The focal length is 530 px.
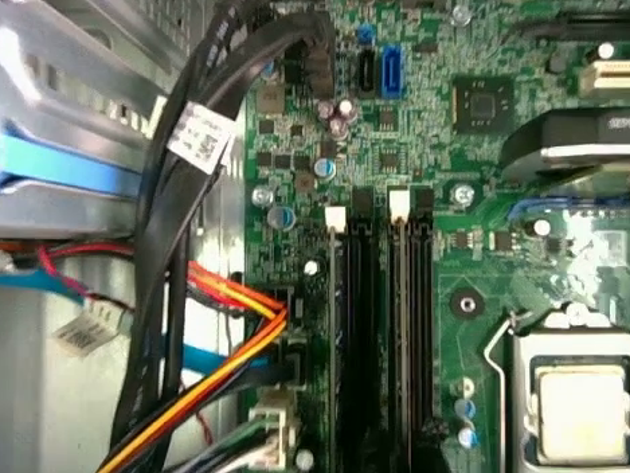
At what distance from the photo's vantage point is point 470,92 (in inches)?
7.32

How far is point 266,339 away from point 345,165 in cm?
6.9

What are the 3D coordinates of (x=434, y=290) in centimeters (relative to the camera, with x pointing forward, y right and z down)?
(18.8, 4.3, 1.9)

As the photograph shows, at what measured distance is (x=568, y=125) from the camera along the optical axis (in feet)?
0.391

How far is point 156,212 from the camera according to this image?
12.8 cm

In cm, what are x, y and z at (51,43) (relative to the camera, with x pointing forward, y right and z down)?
(11.1, -5.4, -4.0)

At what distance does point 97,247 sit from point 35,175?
0.132 feet

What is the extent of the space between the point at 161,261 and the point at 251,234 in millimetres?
69

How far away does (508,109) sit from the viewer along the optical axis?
0.185 metres

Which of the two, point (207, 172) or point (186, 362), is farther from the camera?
point (186, 362)

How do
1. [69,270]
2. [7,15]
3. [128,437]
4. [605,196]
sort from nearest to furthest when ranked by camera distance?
[7,15], [128,437], [605,196], [69,270]

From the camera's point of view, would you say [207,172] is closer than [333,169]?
Yes

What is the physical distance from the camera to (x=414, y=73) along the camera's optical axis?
0.617 ft

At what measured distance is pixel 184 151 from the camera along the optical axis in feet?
0.413

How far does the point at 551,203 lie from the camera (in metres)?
0.182

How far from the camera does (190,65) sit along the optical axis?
140 millimetres

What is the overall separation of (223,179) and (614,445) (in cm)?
16.5
